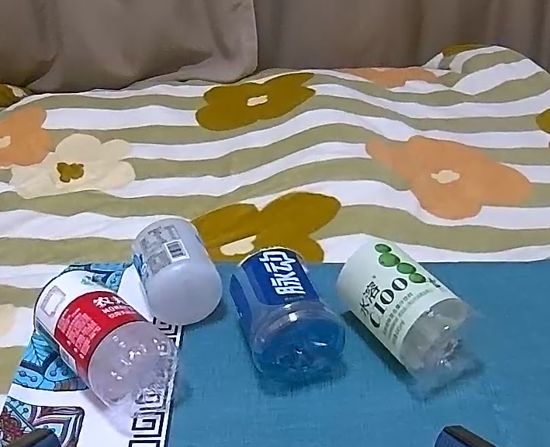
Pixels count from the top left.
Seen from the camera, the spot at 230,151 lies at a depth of 111.8cm.
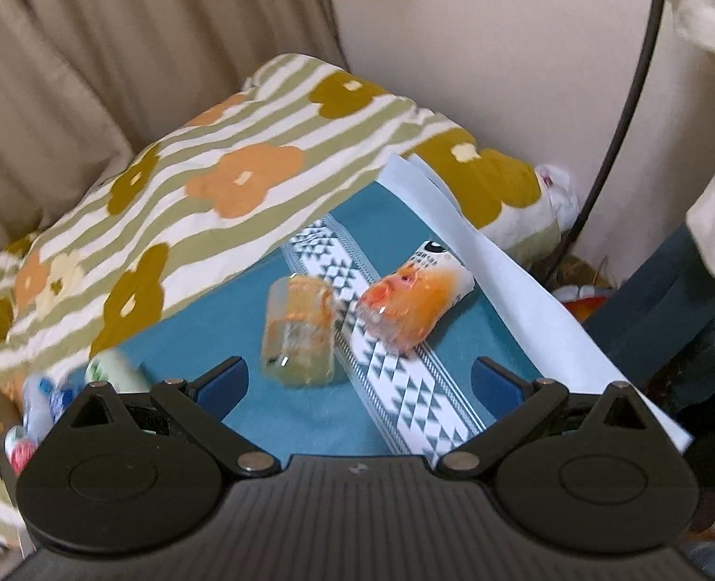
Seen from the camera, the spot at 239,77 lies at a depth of 116.6cm.
